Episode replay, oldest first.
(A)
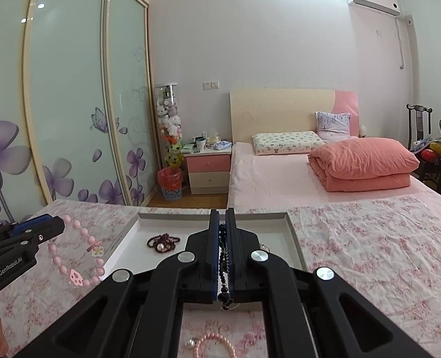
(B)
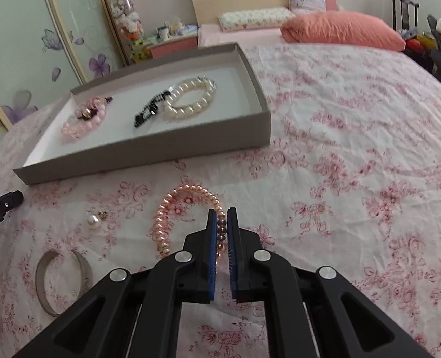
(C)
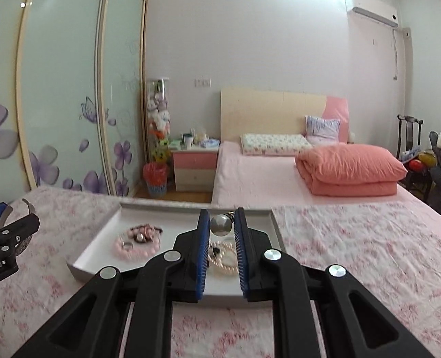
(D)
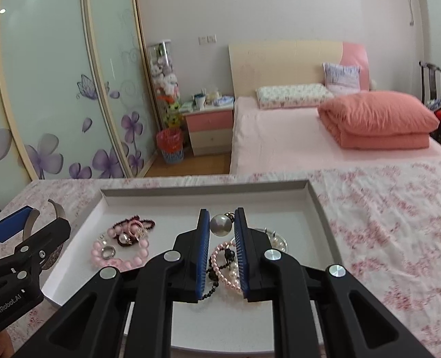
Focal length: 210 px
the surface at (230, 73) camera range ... 1.94 metres
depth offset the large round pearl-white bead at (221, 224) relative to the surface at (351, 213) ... -0.12 metres
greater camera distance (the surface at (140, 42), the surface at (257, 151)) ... the surface at (140, 42)
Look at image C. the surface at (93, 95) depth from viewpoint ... 1.31 metres
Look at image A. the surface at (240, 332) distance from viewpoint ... 0.22 metres
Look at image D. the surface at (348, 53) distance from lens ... 1.58 metres
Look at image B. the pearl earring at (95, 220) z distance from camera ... 0.15 metres
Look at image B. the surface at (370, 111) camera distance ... 0.18 metres
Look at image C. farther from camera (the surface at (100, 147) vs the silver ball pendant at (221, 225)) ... the surface at (100, 147)
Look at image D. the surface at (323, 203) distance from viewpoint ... 0.27 metres
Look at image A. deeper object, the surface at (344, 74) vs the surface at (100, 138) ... the surface at (344, 74)
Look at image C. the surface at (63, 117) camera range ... 1.03 metres
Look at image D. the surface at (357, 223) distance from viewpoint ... 0.23 metres
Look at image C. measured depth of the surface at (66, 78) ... 0.97 metres
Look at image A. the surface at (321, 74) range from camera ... 1.96 metres
